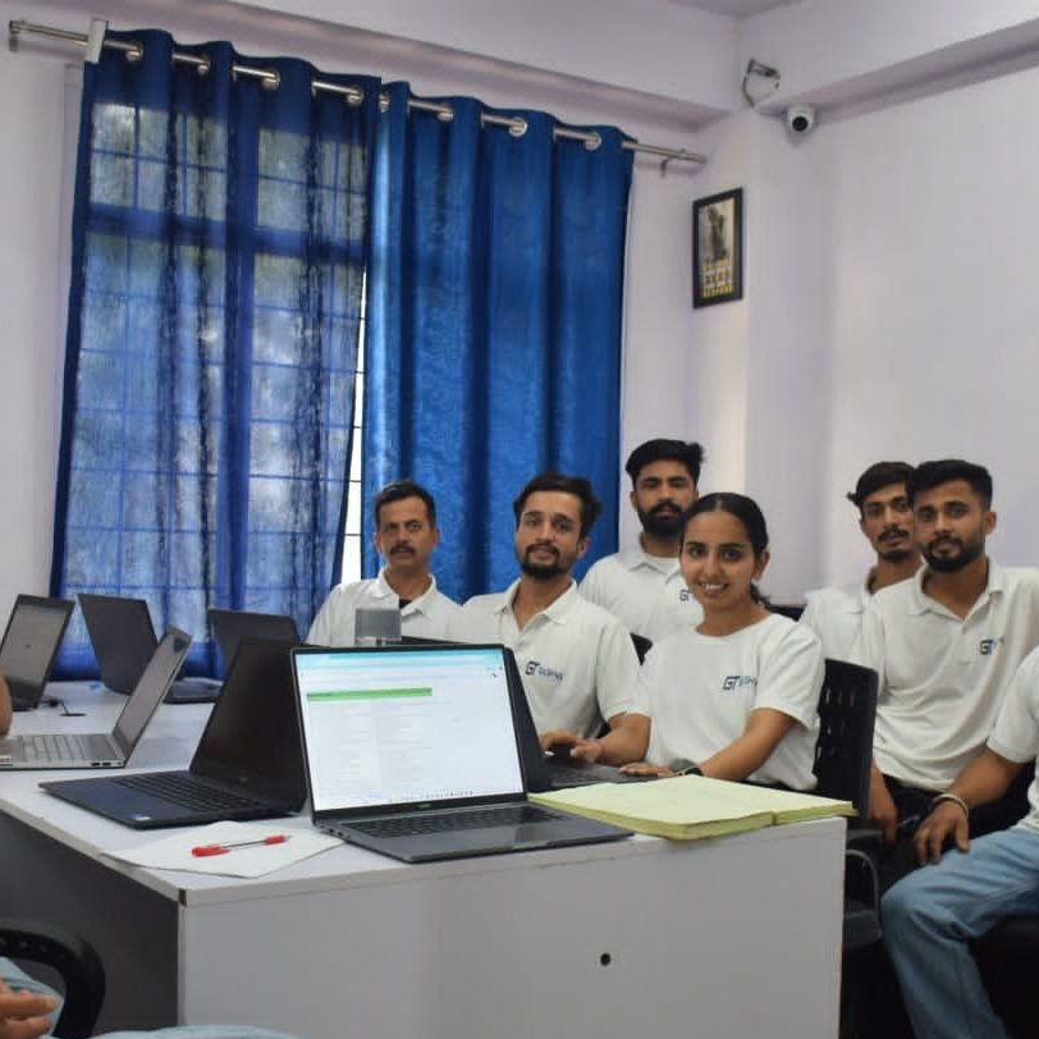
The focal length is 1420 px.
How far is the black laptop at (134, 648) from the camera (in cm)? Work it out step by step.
Edges: (80, 593), (180, 703)
Actual size across the line of sight: about 39.9 cm
Size in pixels = sqrt((180 - 80)^2 + (703 - 593)^2) = 149 px
Depth = focal length * actual size / size in pixels = 1420 * 39.9 / 149 = 380.3 cm
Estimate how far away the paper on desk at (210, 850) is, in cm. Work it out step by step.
Edges: (109, 851), (330, 850)
Actual size across the line of sight: about 27.8 cm
Size in pixels = sqrt((330 - 109)^2 + (851 - 850)^2) = 221 px
Depth = focal length * actual size / size in pixels = 1420 * 27.8 / 221 = 178.6 cm
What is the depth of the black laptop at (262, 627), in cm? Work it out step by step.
Edges: (211, 636), (301, 637)
Actual size across the line of sight: about 22.5 cm
Size in pixels = sqrt((301 - 211)^2 + (637 - 636)^2) = 90 px
Depth = focal length * actual size / size in pixels = 1420 * 22.5 / 90 = 355.0 cm
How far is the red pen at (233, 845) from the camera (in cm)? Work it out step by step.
Edges: (189, 852), (290, 837)
Actual size across the line of sight: about 12.8 cm
Size in pixels = sqrt((290 - 189)^2 + (852 - 837)^2) = 102 px
Depth = focal length * actual size / size in pixels = 1420 * 12.8 / 102 = 178.2 cm
